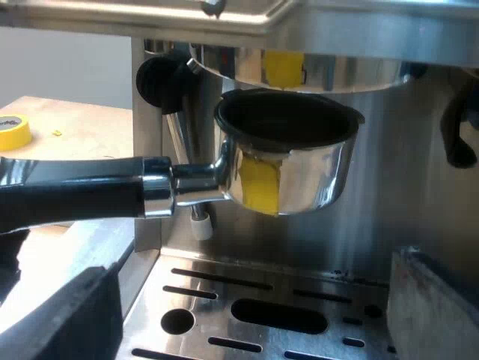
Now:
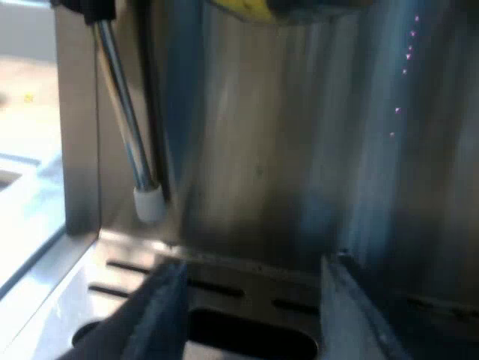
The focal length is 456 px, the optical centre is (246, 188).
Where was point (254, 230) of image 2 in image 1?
[275, 242]
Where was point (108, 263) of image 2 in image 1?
[173, 272]
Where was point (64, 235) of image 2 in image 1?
[134, 252]
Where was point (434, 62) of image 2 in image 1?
[392, 129]
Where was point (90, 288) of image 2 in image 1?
[164, 290]
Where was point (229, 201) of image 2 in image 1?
[257, 222]
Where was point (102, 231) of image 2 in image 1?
[162, 248]
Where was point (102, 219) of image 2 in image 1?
[162, 240]
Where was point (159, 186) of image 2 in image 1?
[208, 215]
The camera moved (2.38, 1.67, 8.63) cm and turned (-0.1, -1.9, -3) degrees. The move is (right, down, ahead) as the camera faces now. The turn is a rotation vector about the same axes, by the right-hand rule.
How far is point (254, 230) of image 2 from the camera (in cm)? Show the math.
Same point in image 1: (275, 242)
Lens distortion: small
Corrected for the turn = (275, 242) rotated by (0.1, 1.9, 3) degrees = (287, 243)
Disparity in x = 287 − 254 = 33 px
Pixels from centre = 287 − 246 = 41 px
Depth = (focal length × move right − pixels from centre × move ahead) ÷ disparity = (456 × 2.38 − 41 × 8.63) ÷ 33 = (1085.28 − 353.83) ÷ 33 = 731.45 ÷ 33 = 22.2 cm
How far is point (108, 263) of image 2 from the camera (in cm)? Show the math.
Same point in image 1: (173, 272)
Lens distortion: small
Corrected for the turn = (173, 272) rotated by (0.1, 1.9, 3) degrees = (184, 267)
Disparity in x = 184 − 108 = 76 px
Pixels from centre = 184 − 246 = -62 px
Depth = (focal length × move right − pixels from centre × move ahead) ÷ disparity = (456 × 2.38 − (-62) × 8.63) ÷ 76 = (1085.28 − (-535.06)) ÷ 76 = 1620.34 ÷ 76 = 21.3 cm
